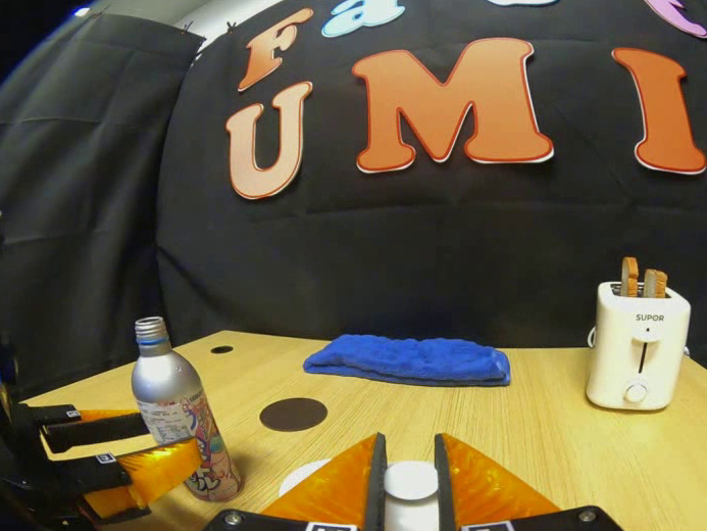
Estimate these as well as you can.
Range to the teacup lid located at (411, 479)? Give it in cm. The depth is 10.4 cm.
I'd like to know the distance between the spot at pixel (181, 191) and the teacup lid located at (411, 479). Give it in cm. It comes to 114.4 cm.
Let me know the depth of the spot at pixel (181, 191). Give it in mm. Roughly 985 mm from the viewpoint.
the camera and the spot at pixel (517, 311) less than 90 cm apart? yep
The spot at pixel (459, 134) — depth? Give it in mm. Close to 536 mm.
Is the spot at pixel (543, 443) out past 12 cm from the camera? yep
